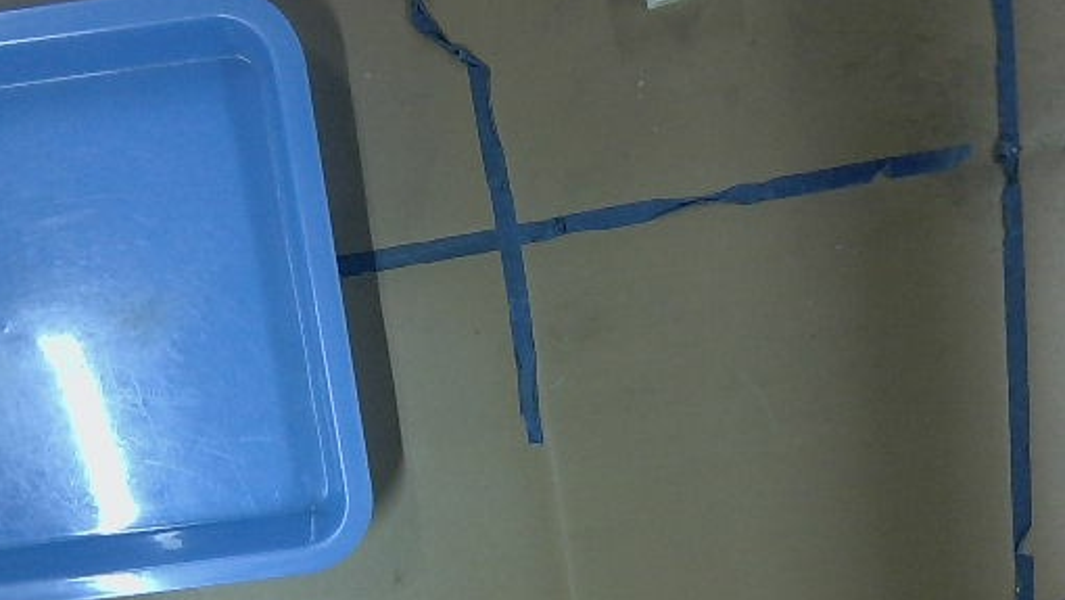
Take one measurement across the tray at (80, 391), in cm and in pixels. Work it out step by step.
Actual span: about 26.3 cm
Edges: (18, 12), (90, 599)
Span in pixels = sqrt((90 - 18)^2 + (599 - 12)^2) = 591 px
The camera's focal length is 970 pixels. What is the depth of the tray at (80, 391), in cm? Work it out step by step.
Depth = focal length * actual span / span in pixels = 970 * 26.3 / 591 = 43.2 cm
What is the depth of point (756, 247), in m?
0.461
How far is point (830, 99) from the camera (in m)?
0.446
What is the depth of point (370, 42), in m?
0.438
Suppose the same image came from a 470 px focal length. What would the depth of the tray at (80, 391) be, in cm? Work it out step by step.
Depth = focal length * actual span / span in pixels = 470 * 26.3 / 591 = 20.9 cm
